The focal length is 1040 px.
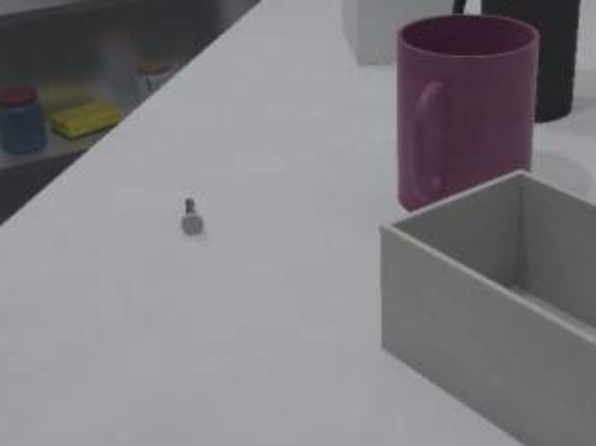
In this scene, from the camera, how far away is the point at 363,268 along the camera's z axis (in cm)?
63.1

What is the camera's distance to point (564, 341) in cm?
43.3

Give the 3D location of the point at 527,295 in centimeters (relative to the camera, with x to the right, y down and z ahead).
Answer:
(13.2, 4.2, 58.8)

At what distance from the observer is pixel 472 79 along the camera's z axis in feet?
2.057

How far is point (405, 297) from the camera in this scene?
0.522 meters

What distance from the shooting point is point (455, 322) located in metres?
0.493

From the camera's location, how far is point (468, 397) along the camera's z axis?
50.3cm

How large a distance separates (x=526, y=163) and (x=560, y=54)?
16.4 cm

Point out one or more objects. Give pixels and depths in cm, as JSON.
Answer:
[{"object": "bin", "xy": [543, 356], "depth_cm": 44.7}, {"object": "mug", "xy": [462, 104], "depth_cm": 63.5}]

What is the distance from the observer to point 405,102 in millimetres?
663

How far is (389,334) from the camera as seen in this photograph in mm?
544

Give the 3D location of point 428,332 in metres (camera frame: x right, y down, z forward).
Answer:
(0.065, 0.054, 0.514)
